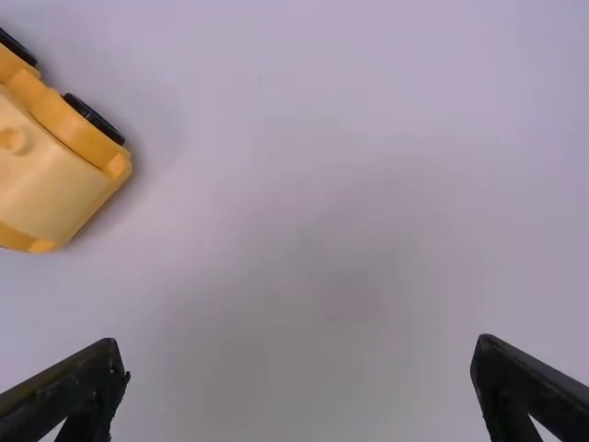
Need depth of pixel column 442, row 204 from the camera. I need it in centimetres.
approximately 17.4 centimetres
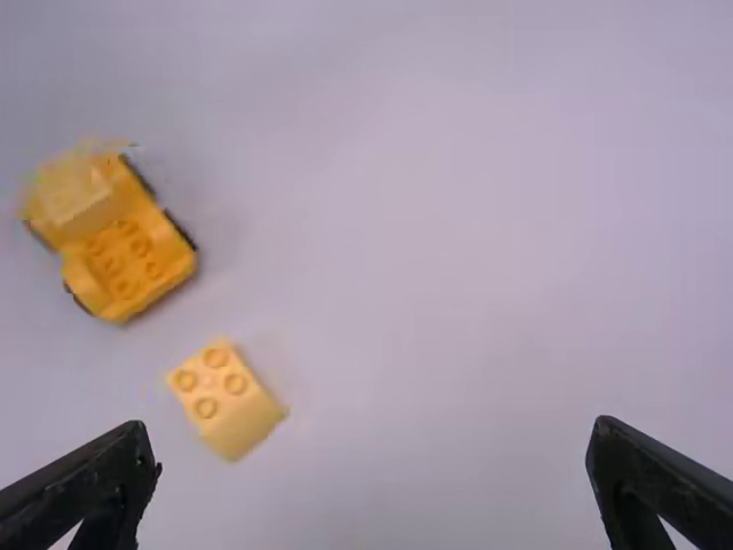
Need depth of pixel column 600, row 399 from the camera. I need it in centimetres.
approximately 22.0 centimetres
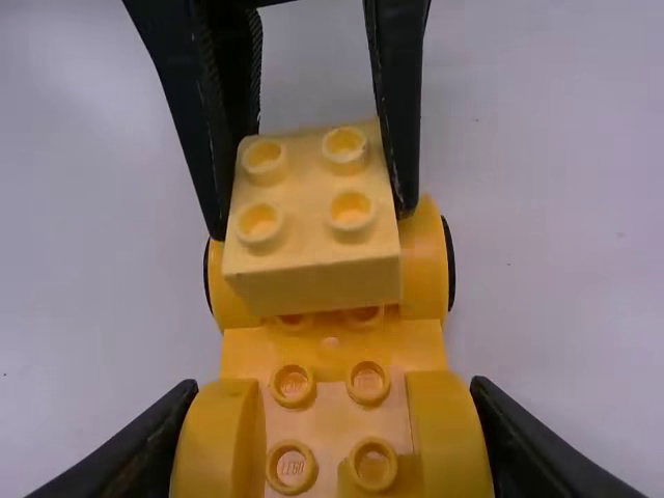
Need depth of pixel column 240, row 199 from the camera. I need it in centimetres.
approximately 8.4 centimetres
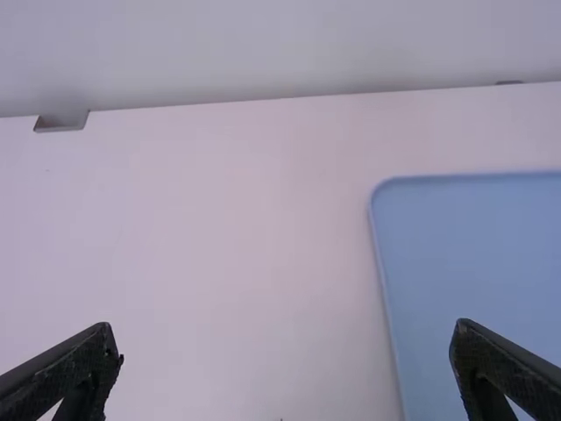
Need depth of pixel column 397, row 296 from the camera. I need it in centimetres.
approximately 29.8 centimetres
